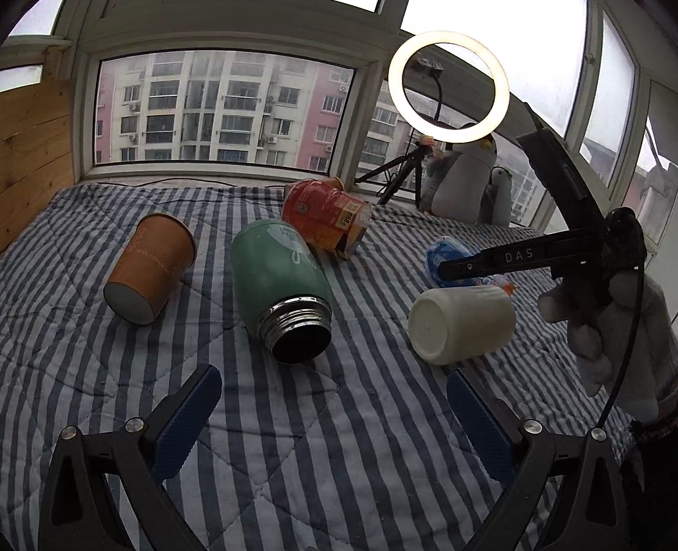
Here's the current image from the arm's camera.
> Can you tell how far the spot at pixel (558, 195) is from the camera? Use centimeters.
The depth is 14.0 centimeters.
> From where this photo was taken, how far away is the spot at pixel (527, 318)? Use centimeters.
Around 37.6 centimeters.
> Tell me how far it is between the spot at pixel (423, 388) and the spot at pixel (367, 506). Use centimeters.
12.0 centimeters
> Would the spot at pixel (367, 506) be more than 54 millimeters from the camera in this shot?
Yes.
